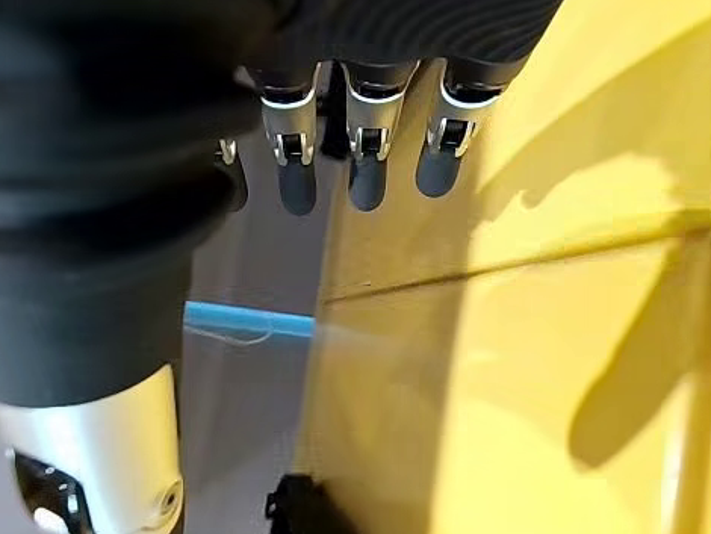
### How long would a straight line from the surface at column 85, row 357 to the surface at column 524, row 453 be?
14 centimeters

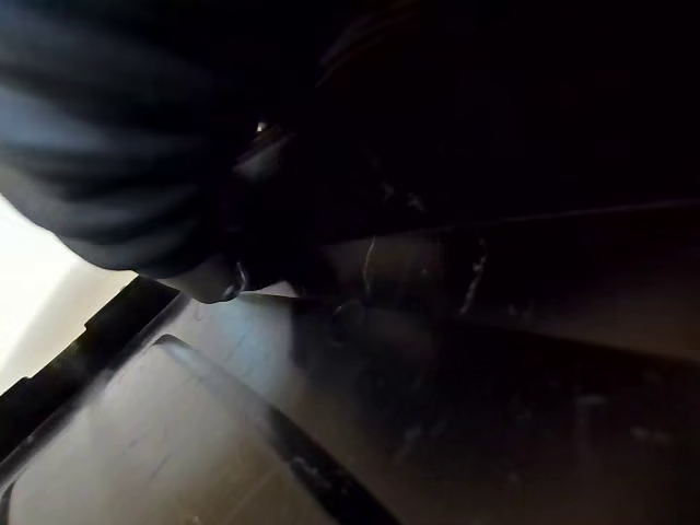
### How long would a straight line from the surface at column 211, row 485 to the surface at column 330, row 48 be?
9 centimeters

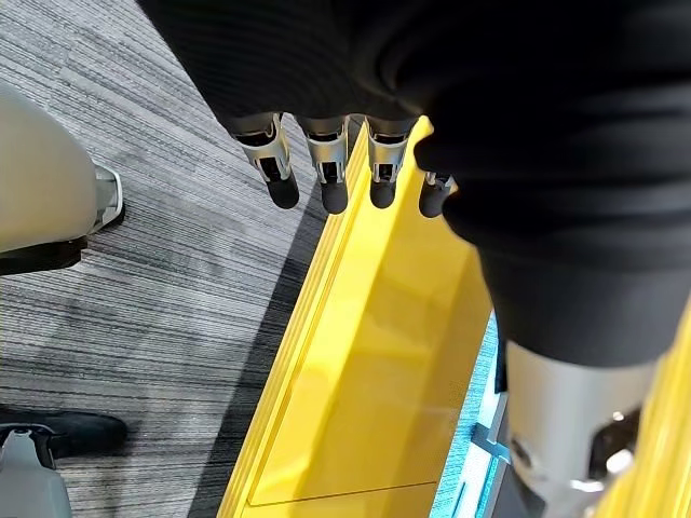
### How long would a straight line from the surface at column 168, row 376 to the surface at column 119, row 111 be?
40 centimeters

